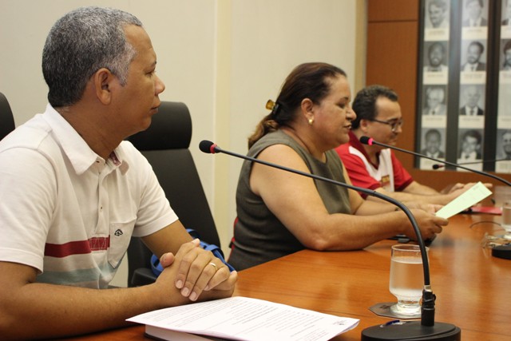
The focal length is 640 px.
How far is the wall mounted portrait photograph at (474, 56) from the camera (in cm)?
514.1
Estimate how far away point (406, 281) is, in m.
1.332
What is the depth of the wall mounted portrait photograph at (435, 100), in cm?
525.4
